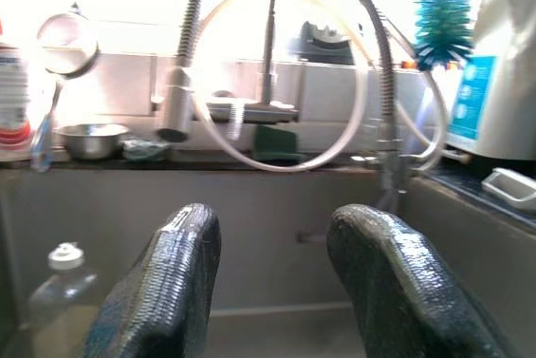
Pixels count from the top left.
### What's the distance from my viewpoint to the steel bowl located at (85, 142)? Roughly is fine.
About 45 cm.

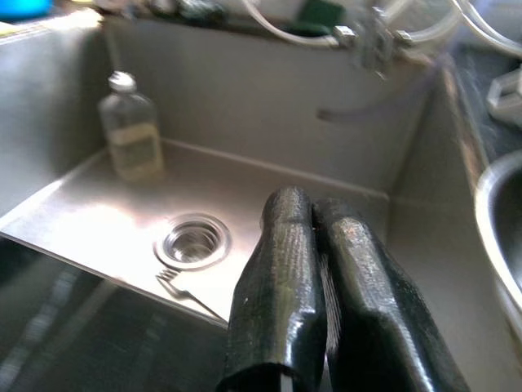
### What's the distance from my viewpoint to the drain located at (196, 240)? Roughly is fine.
About 48 cm.

